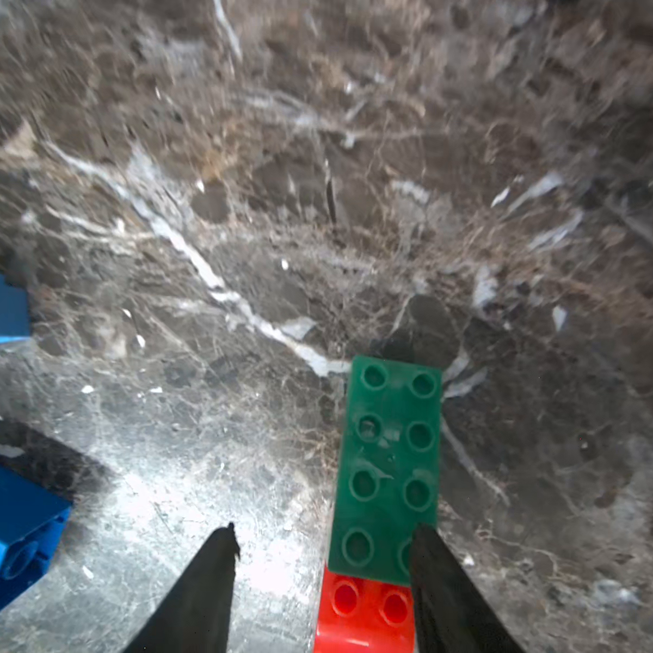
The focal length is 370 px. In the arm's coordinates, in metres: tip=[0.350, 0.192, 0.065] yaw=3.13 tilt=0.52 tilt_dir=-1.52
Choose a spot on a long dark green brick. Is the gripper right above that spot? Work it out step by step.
Long dark green brick: at (390, 469)
Where the gripper would land: (323, 477)
Gap right in the image ≈ 0.022 m
Gap up in the image ≈ 0.013 m
Image right, in the arm's axes = (cos(yaw), sin(yaw)) = (cos(3.13), sin(3.13)) = (-1.000, 0.012)
Image up, in the arm's axes = (-sin(yaw), cos(yaw)) = (-0.012, -1.000)
Move = gap right * image right + gap up * image up = 0.022 * (-1.000, 0.012) + 0.013 * (-0.012, -1.000) = (-0.022, -0.013) m
New position = tip + move = (0.350, 0.192) + (-0.022, -0.013) = (0.328, 0.179) m
Length of the move = sqrt((-0.022)^2 + (-0.013)^2) = 0.026 m
Lined up (within 0.02 m)? 0.026 >= 0.02, so no
